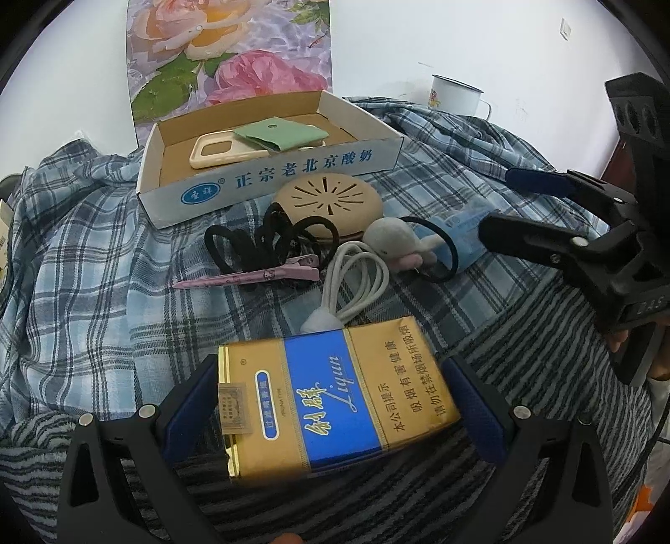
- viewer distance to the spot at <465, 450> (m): 0.08
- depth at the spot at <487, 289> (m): 0.16
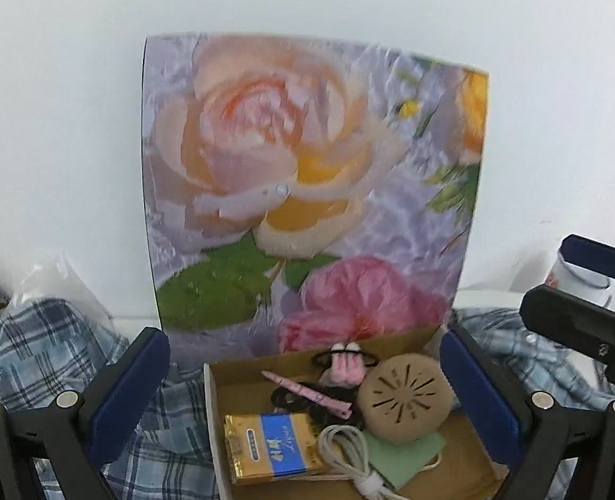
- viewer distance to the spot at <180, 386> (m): 0.25
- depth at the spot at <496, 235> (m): 0.40
